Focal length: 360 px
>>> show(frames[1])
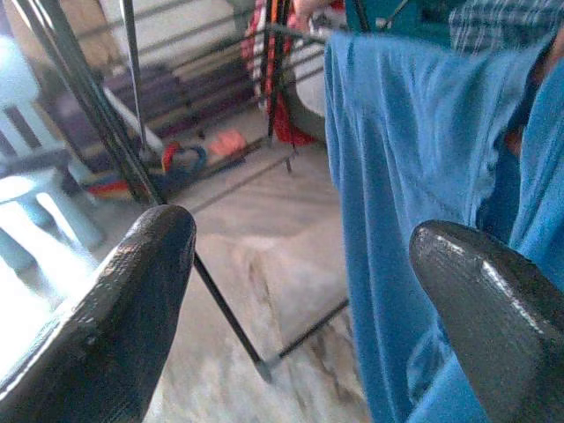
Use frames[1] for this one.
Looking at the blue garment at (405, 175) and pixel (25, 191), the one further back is pixel (25, 191).
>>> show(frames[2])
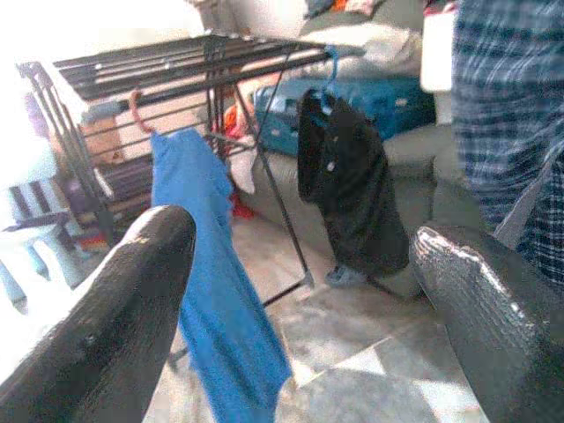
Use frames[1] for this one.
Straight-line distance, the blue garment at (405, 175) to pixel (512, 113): 10.0 cm.
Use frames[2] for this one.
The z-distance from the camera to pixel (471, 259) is 7.5 cm.
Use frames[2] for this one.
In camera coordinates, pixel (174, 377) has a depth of 105.0 cm.
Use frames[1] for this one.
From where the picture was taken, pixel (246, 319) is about 92.4 cm away.
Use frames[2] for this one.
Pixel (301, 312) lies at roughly 121.8 cm from the camera.
